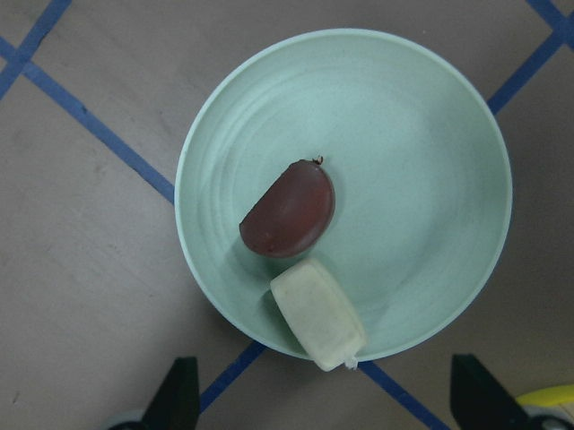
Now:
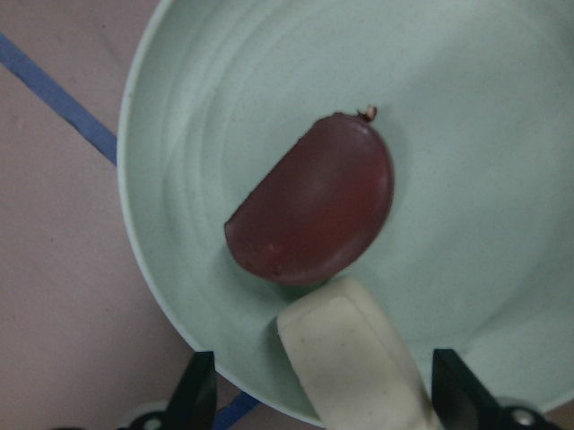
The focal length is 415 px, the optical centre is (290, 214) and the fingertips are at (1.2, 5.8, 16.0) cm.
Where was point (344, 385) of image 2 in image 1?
[312, 316]
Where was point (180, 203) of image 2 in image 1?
[207, 218]
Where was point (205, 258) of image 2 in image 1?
[222, 253]
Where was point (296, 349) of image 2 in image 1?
[282, 298]
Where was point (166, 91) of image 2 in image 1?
[203, 150]
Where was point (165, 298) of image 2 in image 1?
[200, 276]
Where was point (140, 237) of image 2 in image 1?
[185, 237]
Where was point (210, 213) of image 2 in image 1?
[225, 224]
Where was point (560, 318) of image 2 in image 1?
[439, 279]
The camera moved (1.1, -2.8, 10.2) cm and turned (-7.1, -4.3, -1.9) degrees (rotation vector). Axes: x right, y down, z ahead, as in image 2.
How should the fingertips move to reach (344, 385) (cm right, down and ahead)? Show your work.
In image 1: (312, 316)
Lens distortion: small
Corrected for the turn = (312, 316) rotated by (7.1, 4.3, 1.9) degrees = (340, 264)
Disparity in y = 264 - 385 = -121 px
Pixels from centre = 264 - 214 = 50 px
Depth = (focal length * move down - pixels from centre * move ahead) / disparity = (415 * (-2.8) - 50 * 10.2) / (-121) = (-1162 - 510) / (-121) = -1672 / (-121) = 13.8 cm
Right of the camera = (x - centre x) * depth / focal length = (344 - 290) * 13.8 / 415 = 1.8 cm
Down from the camera = (y - centre y) * depth / focal length = (385 - 214) * 13.8 / 415 = 5.7 cm
Offset = (right, down, depth) - fingertips = (1.8, 5.7, 13.8) - (1.2, 5.8, 16.0) = (0.6, -0.1, -2.2) cm
Between the fingers? yes
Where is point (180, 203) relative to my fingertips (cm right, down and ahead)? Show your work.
In image 1: (207, 218)
Lens distortion: small
Corrected for the turn = (207, 218) rotated by (7.1, 4.3, 1.9) degrees = (239, 164)
Disparity in x = 239 - 180 = 59 px
Pixels from centre = 239 - 290 = -51 px
Depth = (focal length * move right - pixels from centre * move ahead) / disparity = (415 * 1.1 - (-51) * 10.2) / 59 = (456.5 - (-520.2)) / 59 = 976.7 / 59 = 16.6 cm
Right of the camera = (x - centre x) * depth / focal length = (180 - 290) * 16.6 / 415 = -4.4 cm
Down from the camera = (y - centre y) * depth / focal length = (203 - 214) * 16.6 / 415 = -0.4 cm
Offset = (right, down, depth) - fingertips = (-4.4, -0.4, 16.6) - (1.2, 5.8, 16.0) = (-5.6, -6.2, 0.6) cm
Between the fingers? no
